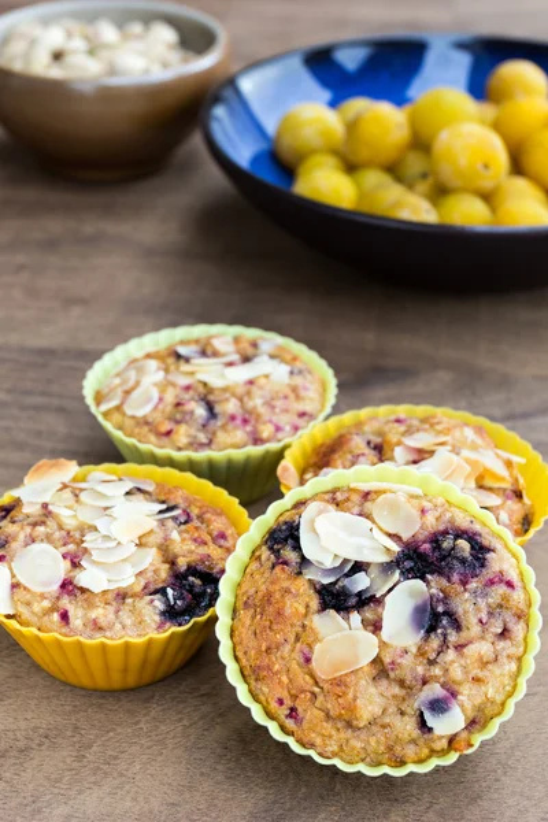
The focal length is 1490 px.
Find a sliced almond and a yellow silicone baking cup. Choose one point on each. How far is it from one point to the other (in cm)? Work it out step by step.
Sliced almond: at (350, 537), depth ≈ 32.8 cm
Yellow silicone baking cup: at (337, 482), depth ≈ 35.2 cm
Offset in the image plane ≈ 1.1 cm
Depth offset = 35.2 − 32.8 = 2.4 cm
Distance = √(offset in the image plane² + depth offset²) = √(1.1² + 2.4²) = 2.6 cm
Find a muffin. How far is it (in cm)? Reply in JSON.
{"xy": [378, 624], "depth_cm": 31.7}
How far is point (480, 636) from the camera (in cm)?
31.6
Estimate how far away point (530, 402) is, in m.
0.450
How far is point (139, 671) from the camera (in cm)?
34.4
